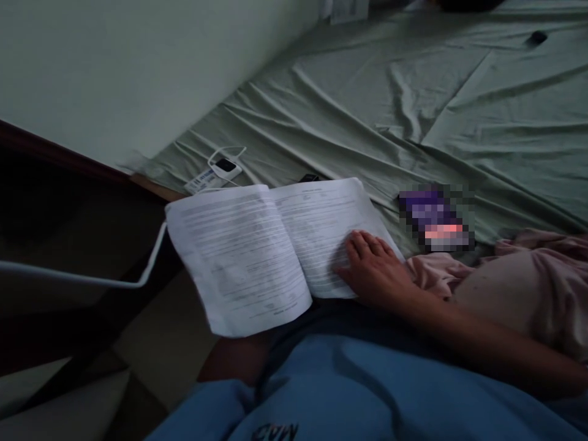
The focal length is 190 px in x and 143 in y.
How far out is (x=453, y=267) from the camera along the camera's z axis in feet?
0.937

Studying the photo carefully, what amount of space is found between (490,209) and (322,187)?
0.318 meters

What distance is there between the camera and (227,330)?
0.997 feet

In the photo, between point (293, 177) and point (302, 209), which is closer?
point (302, 209)

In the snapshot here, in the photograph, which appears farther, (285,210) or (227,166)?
(227,166)

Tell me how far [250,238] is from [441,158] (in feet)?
1.482

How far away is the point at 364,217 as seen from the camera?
377 mm

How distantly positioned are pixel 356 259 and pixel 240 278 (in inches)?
7.64

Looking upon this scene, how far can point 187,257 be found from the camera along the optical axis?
32.3 centimetres

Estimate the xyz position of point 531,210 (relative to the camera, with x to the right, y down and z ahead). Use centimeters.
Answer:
(42.0, -2.5, 28.9)

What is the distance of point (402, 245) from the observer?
0.334 meters

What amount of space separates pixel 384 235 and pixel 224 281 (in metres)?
0.301

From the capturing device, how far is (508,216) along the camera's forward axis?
298mm

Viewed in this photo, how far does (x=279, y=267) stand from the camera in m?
0.321

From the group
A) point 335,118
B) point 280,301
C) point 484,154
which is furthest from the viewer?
point 335,118

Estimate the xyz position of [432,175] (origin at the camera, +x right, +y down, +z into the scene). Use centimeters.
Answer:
(29.3, -12.6, 37.5)

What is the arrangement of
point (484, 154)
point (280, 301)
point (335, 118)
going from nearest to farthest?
point (280, 301), point (484, 154), point (335, 118)

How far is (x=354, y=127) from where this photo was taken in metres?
0.485

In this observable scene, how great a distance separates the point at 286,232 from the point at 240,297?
0.158m

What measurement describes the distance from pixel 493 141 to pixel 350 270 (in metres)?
0.472

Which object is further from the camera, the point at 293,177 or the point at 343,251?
the point at 293,177

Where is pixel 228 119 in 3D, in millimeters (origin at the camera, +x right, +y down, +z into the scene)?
(-203, -419, 646)

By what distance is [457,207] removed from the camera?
0.321 meters
